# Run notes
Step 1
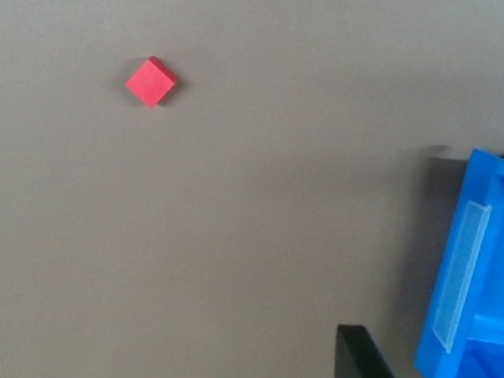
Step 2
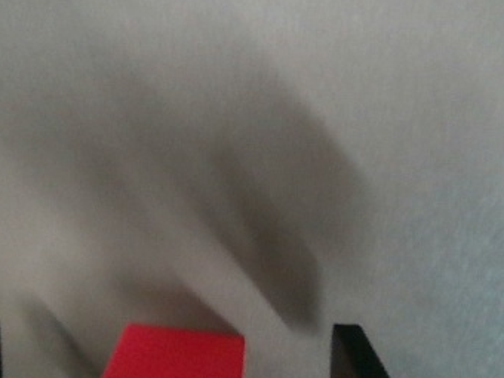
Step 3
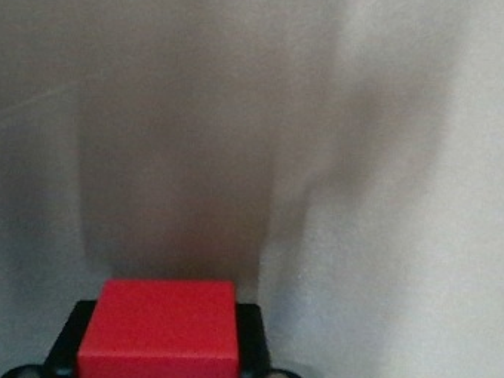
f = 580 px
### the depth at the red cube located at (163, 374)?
0.115 meters

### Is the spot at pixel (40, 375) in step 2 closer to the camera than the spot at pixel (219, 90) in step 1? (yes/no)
Yes

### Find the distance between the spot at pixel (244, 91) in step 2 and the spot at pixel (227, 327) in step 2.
0.061 meters

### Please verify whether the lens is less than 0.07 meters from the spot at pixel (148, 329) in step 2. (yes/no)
No

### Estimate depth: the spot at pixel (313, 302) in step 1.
0.648 meters

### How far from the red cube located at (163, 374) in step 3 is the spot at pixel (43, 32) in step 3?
0.082 meters

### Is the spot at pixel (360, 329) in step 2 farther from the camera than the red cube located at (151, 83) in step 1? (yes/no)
No

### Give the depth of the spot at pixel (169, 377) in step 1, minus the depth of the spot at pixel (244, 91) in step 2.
0.537 meters

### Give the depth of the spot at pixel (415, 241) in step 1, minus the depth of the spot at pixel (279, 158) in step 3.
0.483 meters

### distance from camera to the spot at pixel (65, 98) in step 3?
0.139 meters

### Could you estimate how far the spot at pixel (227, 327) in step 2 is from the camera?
0.151 meters

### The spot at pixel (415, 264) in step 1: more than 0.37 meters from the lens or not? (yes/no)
Yes

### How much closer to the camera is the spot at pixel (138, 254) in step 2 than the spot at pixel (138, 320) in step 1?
0.502 meters

